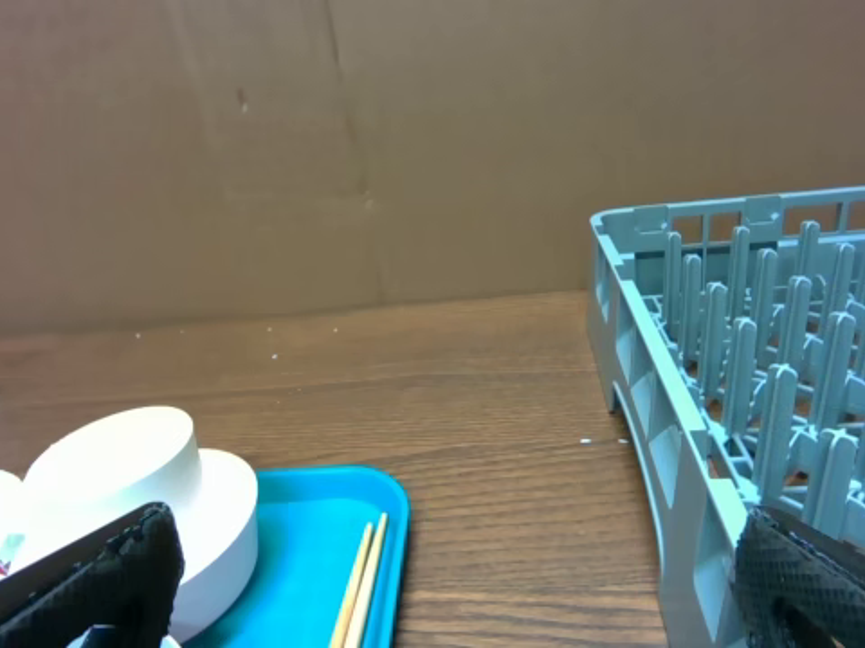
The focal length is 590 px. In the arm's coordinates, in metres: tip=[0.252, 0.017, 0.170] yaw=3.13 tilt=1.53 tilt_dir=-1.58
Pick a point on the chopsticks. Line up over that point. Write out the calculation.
Chopsticks: at (364, 585)
Spot straight below the gripper: below the image
Error right in the image ≈ -0.073 m
Error up in the image ≈ 0.144 m
Image right, in the arm's axes = (cos(yaw), sin(yaw)) = (cos(3.13), sin(3.13)) = (-1.000, 0.012)
Image up, in the arm's axes = (-sin(yaw), cos(yaw)) = (-0.012, -1.000)
Move = error right × image right + error up × image up = -0.073 × (-1.000, 0.012) + 0.144 × (-0.012, -1.000) = (0.071, -0.145) m
Target = tip + move = (0.252, 0.017) + (0.071, -0.145) = (0.323, -0.128) m
Length of the move = √(0.071² + (-0.145)²) = 0.161 m
Lined up to begin with (within 0.02 m)? 0.161 ≥ 0.02, so no
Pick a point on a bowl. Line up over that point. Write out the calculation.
Bowl: at (137, 477)
Spot straight below the gripper: below the image
Error right in the image ≈ -0.165 m
Error up in the image ≈ 0.142 m
Image right, in the arm's axes = (cos(yaw), sin(yaw)) = (cos(3.13), sin(3.13)) = (-1.000, 0.012)
Image up, in the arm's axes = (-sin(yaw), cos(yaw)) = (-0.012, -1.000)
Move = error right × image right + error up × image up = -0.165 × (-1.000, 0.012) + 0.142 × (-0.012, -1.000) = (0.163, -0.144) m
Target = tip + move = (0.252, 0.017) + (0.163, -0.144) = (0.415, -0.127) m
Length of the move = √(0.163² + (-0.144)²) = 0.217 m
Lined up to begin with (within 0.02 m)? 0.217 ≥ 0.02, so no
